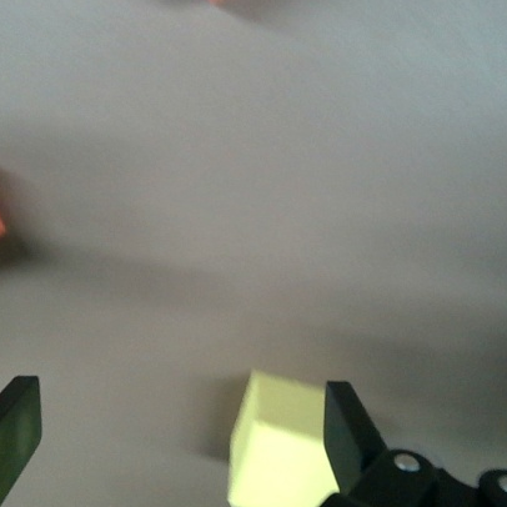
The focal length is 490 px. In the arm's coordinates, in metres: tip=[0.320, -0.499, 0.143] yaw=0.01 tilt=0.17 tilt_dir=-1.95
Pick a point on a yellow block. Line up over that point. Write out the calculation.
Yellow block: pixel (279, 442)
Spot straight below the gripper: (212, 262)
Offset right in the picture: about 0.039 m
Offset up in the picture: about -0.084 m
Picture right, in the arm's axes = (cos(yaw), sin(yaw)) = (cos(0.01), sin(0.01)) = (1.000, 0.010)
Picture up, in the arm's axes = (-sin(yaw), cos(yaw)) = (-0.010, 1.000)
Move = offset right * picture right + offset up * picture up = 0.039 * (1.000, 0.010) + (-0.084) * (-0.010, 1.000) = (0.040, -0.084) m
Goal = tip + move = (0.320, -0.499) + (0.040, -0.084) = (0.360, -0.583) m
Distance to move = sqrt(0.040^2 + (-0.084)^2) = 0.093 m
Already lined up (within 0.02 m)? 0.093 >= 0.02, so no
